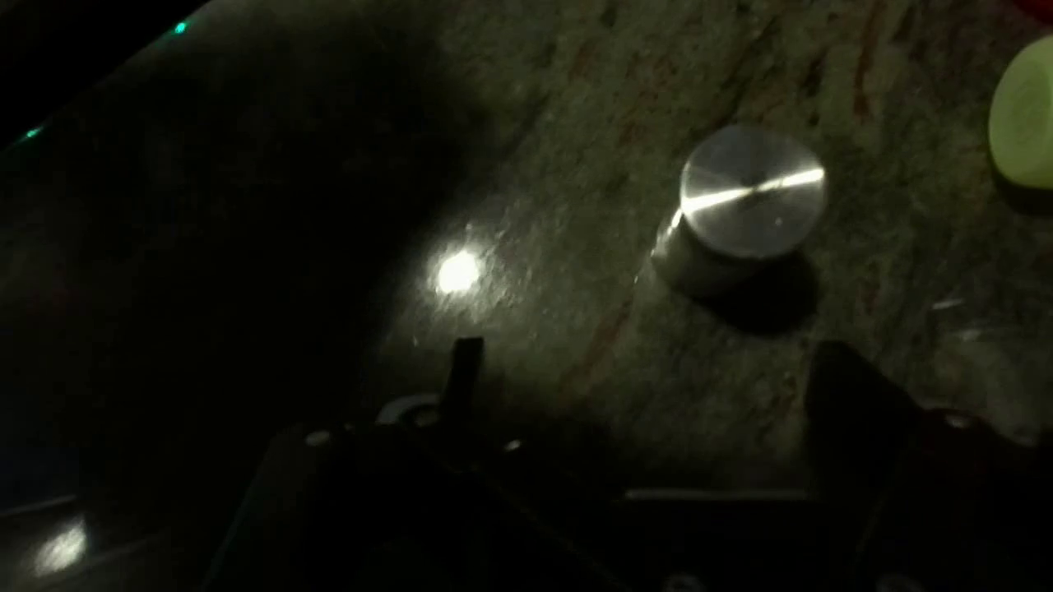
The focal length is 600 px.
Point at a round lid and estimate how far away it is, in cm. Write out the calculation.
Location: (751, 178)
Edge pixels: (732, 256), (771, 132)
Size in the image = √((771 - 732)² + (256 - 132)²) = 130 px
Physical size ≈ 3.9 cm
Depth = focal length · physical size / size in the image = 600 · 3.9 / 130 = 18.0 cm
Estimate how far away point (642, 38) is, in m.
0.29
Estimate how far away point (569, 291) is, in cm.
27.4
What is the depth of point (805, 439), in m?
0.26
